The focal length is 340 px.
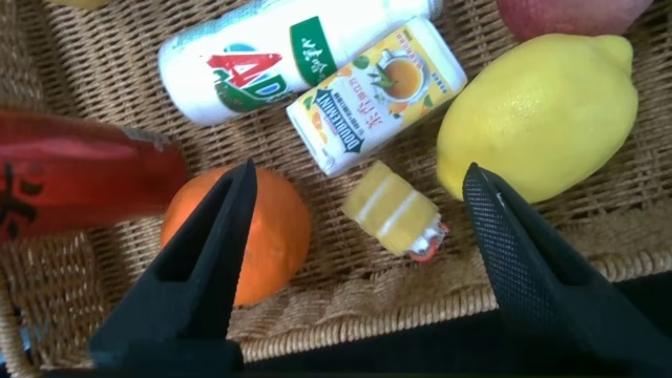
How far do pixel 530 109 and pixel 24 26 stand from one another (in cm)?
33.5

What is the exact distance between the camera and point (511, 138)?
0.442ft

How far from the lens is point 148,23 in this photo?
0.232 metres

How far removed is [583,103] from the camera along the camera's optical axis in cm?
12.4

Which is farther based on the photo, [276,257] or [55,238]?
[55,238]

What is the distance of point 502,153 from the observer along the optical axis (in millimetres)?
139

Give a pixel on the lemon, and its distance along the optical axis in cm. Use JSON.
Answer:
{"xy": [536, 110], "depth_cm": 12.9}

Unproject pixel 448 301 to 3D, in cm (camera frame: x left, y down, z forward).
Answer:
(-4.9, 4.6, 14.4)

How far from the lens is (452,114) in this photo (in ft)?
0.501

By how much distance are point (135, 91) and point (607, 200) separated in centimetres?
30.1

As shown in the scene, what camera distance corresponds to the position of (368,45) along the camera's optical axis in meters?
0.166

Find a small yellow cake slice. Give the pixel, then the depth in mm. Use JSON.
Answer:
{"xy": [394, 210], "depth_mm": 137}

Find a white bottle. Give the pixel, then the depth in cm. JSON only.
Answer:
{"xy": [273, 58], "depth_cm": 16.7}

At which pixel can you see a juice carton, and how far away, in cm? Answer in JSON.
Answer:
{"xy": [379, 99], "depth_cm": 16.1}

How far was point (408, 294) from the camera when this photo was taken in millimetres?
166

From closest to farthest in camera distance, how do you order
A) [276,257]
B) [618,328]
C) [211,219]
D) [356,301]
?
[618,328]
[211,219]
[276,257]
[356,301]

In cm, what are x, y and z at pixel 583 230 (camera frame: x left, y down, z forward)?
(-13.1, 2.0, 17.7)

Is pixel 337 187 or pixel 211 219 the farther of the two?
pixel 337 187

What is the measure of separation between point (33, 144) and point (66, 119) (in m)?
0.030

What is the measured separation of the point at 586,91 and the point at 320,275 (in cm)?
16.5

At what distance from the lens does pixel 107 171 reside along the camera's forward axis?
0.165 m
